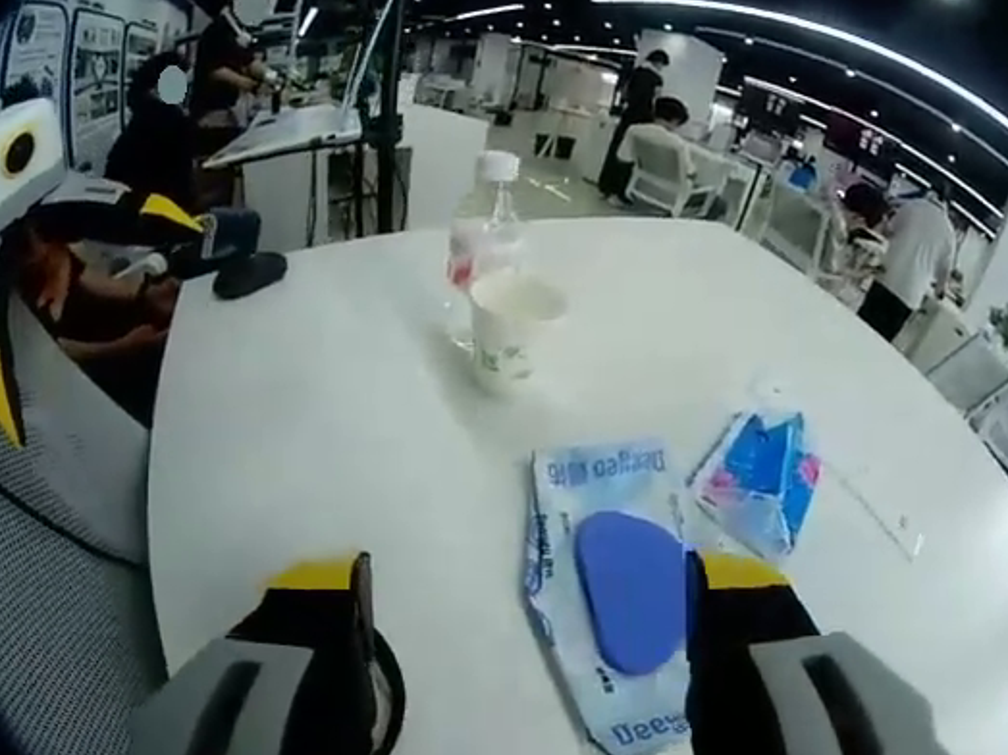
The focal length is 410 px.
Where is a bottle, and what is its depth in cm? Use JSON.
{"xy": [484, 243], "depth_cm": 30.7}
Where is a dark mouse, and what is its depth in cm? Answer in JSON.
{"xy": [257, 272], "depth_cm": 39.6}
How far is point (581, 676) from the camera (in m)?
0.175
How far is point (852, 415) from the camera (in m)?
0.412
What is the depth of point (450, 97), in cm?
507.1
